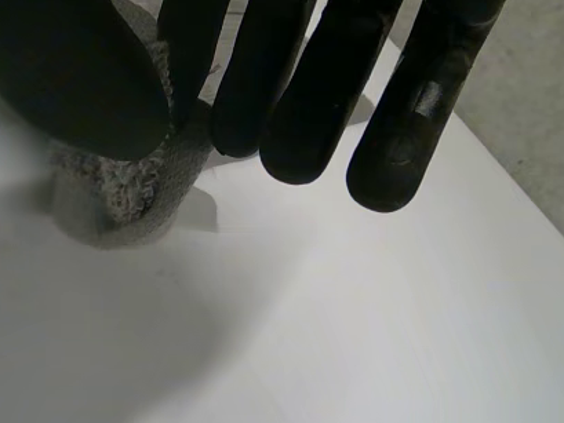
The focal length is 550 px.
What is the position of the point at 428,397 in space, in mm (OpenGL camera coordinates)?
(67, -86, -262)

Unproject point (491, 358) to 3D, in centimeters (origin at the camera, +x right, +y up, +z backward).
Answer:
(11.9, -8.4, -32.9)

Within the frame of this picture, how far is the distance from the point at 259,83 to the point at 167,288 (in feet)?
0.279

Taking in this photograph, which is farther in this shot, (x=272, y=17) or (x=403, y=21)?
(x=403, y=21)

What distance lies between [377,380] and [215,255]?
9.0 cm

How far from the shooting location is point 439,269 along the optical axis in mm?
353

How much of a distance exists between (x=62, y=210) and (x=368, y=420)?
0.144 metres

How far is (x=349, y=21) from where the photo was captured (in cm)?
12.9

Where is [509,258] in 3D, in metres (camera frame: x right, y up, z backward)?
(0.183, -0.038, -0.466)

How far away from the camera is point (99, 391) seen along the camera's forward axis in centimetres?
15.0

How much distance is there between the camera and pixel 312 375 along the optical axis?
21.6cm

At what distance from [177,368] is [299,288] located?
0.082m

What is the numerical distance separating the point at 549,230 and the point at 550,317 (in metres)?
0.208

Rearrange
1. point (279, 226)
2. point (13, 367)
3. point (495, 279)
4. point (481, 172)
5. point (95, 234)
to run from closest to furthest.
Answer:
point (13, 367) → point (95, 234) → point (279, 226) → point (495, 279) → point (481, 172)

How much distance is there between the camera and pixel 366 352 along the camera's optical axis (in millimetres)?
249

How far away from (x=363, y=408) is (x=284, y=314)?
1.92 inches

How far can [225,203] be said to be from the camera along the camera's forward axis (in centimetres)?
24.2

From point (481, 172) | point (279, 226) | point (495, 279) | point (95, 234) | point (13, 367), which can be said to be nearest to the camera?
point (13, 367)

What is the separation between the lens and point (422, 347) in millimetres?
283

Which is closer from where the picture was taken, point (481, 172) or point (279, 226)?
point (279, 226)

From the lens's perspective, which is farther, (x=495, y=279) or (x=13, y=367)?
(x=495, y=279)

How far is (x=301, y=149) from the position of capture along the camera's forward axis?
0.128 metres

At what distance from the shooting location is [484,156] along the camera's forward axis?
0.639m
